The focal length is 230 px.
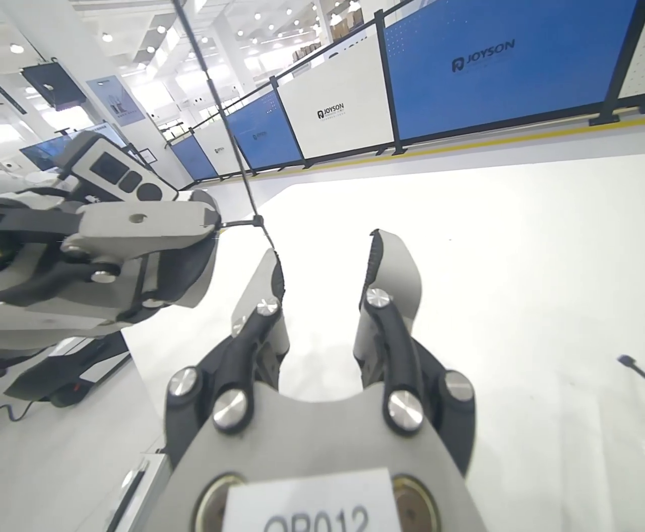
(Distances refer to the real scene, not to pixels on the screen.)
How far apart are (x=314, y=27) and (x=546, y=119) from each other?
438.0 cm

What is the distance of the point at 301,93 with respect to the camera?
225.9cm

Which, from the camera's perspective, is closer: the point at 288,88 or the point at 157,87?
the point at 288,88

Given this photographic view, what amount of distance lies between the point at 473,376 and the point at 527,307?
87mm

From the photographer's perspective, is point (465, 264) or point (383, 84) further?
point (383, 84)

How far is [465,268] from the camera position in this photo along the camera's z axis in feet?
0.87

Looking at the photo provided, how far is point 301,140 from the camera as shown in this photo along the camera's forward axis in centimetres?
263.0

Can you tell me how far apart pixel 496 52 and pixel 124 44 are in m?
5.25

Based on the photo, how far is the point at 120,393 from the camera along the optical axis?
3.842ft

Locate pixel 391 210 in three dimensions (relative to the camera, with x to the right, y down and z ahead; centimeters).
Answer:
(10.2, -7.1, 40.8)

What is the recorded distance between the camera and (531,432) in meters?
0.15

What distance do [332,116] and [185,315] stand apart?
94.25 inches

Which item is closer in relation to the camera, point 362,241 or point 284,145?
point 362,241

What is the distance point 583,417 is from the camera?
14.3cm

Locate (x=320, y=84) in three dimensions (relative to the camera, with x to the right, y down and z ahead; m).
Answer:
(-0.138, -1.560, 2.111)

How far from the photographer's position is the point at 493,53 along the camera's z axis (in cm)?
139.6

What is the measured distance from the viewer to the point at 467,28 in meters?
1.39
